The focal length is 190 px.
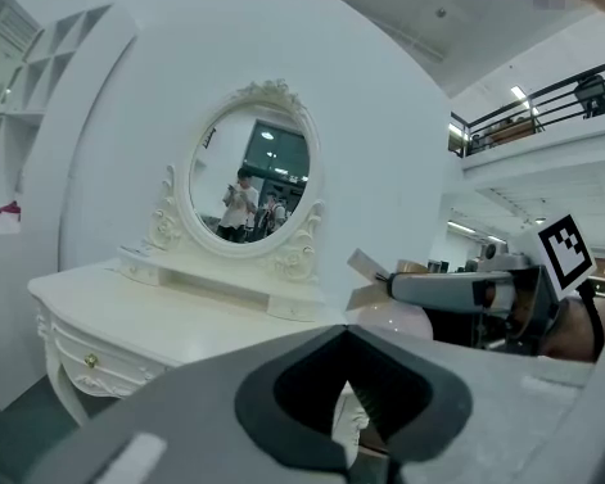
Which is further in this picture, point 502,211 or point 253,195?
point 502,211

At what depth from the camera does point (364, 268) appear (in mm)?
172

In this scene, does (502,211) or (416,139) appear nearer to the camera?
(416,139)

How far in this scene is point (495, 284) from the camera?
10.3cm

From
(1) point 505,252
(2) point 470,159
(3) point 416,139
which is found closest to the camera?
(1) point 505,252

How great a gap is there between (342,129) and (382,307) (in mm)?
759

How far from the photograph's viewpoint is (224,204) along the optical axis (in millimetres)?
734

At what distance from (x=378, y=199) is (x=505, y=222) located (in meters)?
4.71

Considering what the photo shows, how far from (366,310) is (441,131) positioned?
1.13 meters

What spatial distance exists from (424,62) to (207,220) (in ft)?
16.71

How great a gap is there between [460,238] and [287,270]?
4.96m

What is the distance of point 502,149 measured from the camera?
1.55 metres

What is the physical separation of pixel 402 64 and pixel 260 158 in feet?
3.04

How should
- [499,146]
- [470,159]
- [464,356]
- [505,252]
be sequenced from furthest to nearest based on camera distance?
[470,159]
[499,146]
[505,252]
[464,356]

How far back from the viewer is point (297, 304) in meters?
0.62

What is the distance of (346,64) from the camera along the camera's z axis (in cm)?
67.3

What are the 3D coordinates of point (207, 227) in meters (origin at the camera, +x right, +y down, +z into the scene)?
(-0.365, -0.050, 0.730)

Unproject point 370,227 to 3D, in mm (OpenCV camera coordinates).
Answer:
(281, -58, 769)

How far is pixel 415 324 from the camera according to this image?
0.14 meters

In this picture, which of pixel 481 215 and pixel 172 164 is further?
pixel 481 215

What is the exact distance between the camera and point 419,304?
13.4cm

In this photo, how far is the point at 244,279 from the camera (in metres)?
0.67

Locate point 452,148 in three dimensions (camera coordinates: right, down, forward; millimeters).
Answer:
(2469, -1586, 2417)
